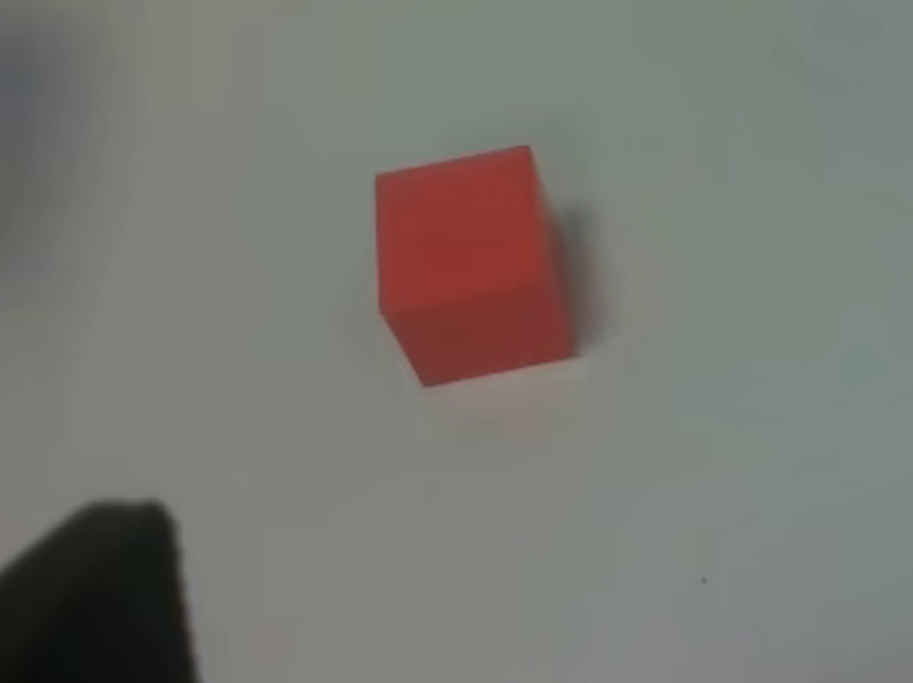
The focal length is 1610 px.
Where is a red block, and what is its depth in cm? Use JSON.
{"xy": [469, 263], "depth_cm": 37.2}
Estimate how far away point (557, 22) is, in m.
0.48
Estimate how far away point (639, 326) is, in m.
0.41
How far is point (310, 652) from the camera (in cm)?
36.5
